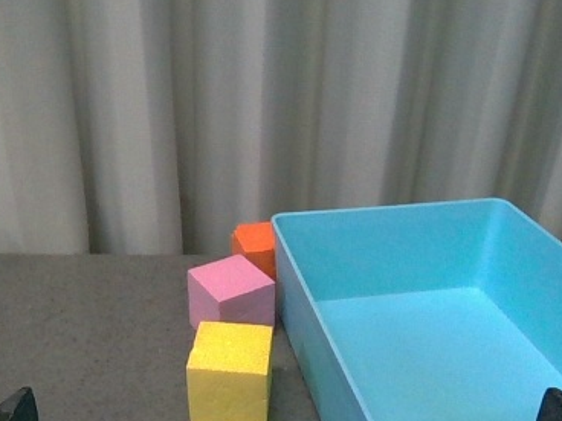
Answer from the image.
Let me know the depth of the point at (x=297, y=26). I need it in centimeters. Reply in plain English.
The distance between the camera and the point at (x=297, y=26) comes out to 64.9 centimeters.
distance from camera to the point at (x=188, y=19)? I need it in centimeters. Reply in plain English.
Relative to the camera, the point at (x=188, y=19) sits at a depth of 63.5 centimeters.
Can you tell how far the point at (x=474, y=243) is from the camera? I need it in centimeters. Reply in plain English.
The range from the camera to the point at (x=474, y=243) is 62.8 centimeters.
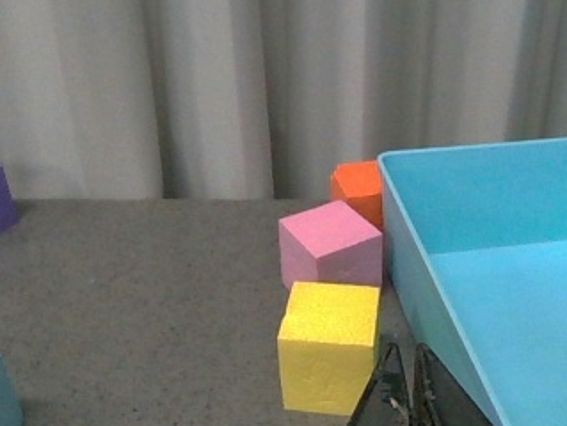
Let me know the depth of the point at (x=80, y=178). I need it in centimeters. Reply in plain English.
The distance between the camera and the point at (x=80, y=178) comes out to 70.2 centimeters.
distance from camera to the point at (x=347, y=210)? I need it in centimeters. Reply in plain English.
Relative to the camera, the point at (x=347, y=210) sits at a depth of 54.7 centimeters.
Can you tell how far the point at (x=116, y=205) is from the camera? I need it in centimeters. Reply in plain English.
The range from the camera to the point at (x=116, y=205) is 69.8 centimeters.
